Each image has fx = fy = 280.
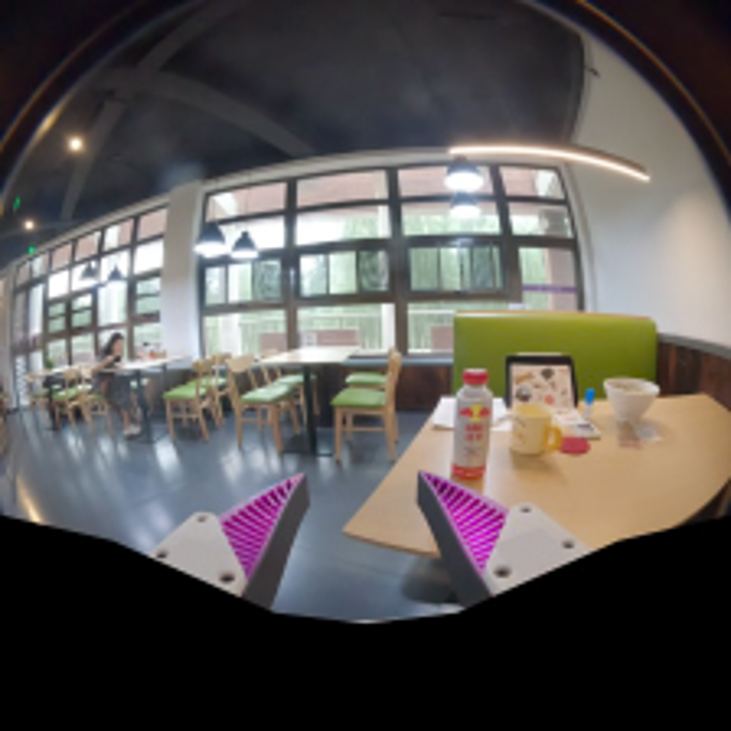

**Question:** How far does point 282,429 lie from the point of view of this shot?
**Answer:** About 9.3 feet.

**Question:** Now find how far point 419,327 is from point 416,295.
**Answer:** About 1.3 feet.

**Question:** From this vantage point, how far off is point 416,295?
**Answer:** About 10.5 feet.

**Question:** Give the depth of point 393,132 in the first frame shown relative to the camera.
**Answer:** About 8.0 feet.

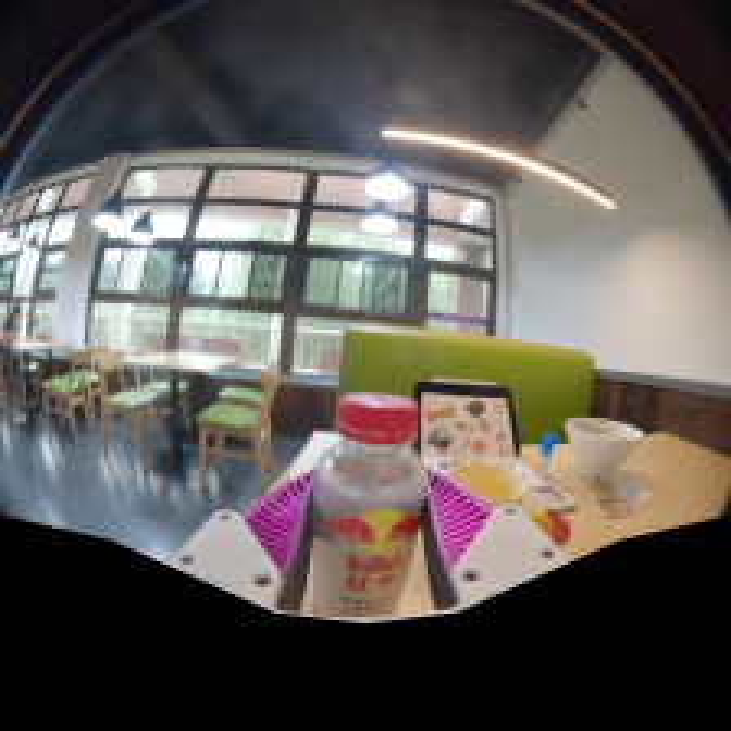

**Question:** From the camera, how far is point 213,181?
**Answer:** About 8.2 feet.

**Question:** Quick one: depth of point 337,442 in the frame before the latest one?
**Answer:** About 7.2 feet.

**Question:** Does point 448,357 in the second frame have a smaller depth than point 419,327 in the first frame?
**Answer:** Yes.

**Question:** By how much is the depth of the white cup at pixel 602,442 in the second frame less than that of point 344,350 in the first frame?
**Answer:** 8.7 feet.

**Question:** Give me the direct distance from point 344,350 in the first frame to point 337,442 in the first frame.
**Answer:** About 3.6 feet.

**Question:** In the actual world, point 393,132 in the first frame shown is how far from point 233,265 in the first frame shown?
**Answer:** About 8.7 feet.

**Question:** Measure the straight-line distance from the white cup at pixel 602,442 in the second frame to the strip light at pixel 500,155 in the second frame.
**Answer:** About 4.0 feet.

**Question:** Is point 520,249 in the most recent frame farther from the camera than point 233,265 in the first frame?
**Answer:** No.

